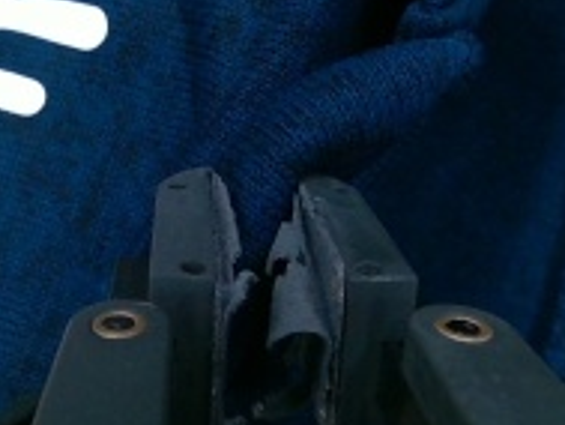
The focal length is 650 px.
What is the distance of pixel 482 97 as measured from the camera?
0.635 feet

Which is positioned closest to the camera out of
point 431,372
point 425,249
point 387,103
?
point 431,372

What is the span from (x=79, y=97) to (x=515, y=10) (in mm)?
139

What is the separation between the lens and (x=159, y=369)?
6.4 cm

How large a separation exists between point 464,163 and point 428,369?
4.95 inches

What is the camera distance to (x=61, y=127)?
0.402 ft

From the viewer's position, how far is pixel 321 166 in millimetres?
112

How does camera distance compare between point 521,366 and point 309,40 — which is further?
point 309,40

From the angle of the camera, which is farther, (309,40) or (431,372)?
(309,40)

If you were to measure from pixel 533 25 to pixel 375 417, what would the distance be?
0.512 feet

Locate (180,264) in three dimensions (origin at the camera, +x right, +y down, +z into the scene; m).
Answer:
(-0.013, 0.007, 0.081)

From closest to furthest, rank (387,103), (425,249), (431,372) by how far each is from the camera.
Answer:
(431,372) < (387,103) < (425,249)

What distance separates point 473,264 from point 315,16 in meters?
0.085

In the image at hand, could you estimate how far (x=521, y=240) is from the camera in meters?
0.174

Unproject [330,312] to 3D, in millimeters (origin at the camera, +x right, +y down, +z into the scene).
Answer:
(6, 12, 83)

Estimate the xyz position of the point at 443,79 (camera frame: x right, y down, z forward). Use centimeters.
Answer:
(2.6, -2.2, 11.1)

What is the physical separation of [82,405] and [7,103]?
88mm

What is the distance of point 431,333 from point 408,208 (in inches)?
4.24

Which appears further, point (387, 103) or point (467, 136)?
point (467, 136)

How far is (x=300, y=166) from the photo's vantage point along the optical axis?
109mm

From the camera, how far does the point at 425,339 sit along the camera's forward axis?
72 mm

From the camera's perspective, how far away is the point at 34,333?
4.38 inches

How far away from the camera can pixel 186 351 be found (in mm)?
78
